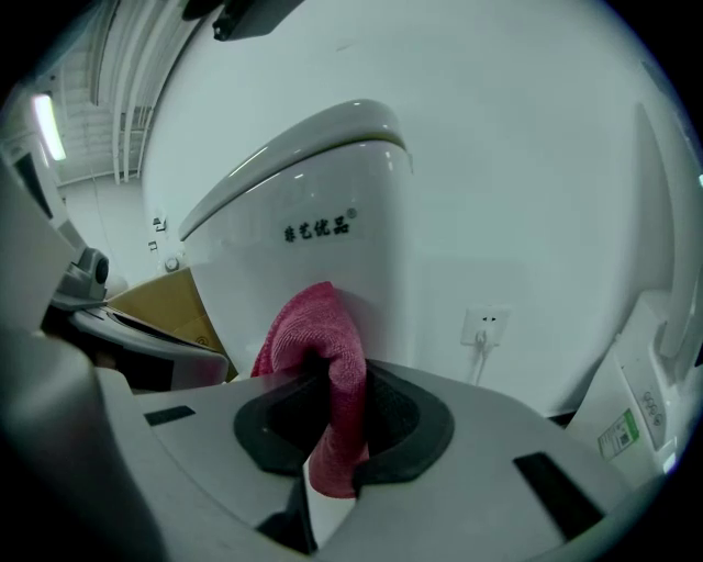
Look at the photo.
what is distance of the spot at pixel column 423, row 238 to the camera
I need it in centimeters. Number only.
25.6
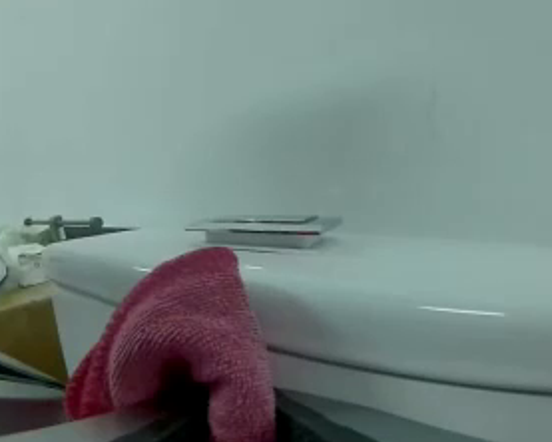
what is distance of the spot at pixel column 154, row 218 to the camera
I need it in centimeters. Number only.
43.4
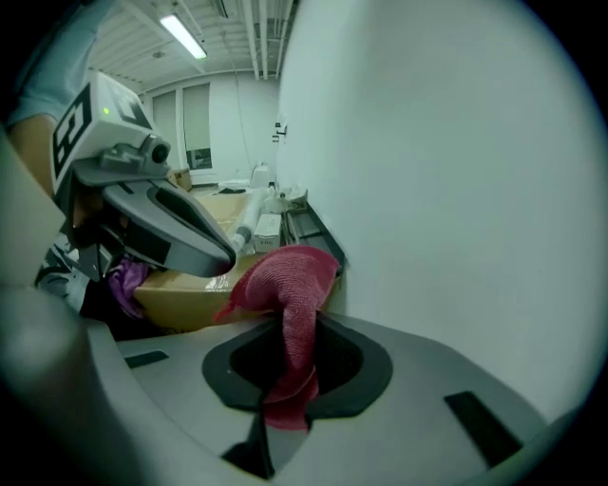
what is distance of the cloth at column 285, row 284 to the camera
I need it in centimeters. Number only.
9.3
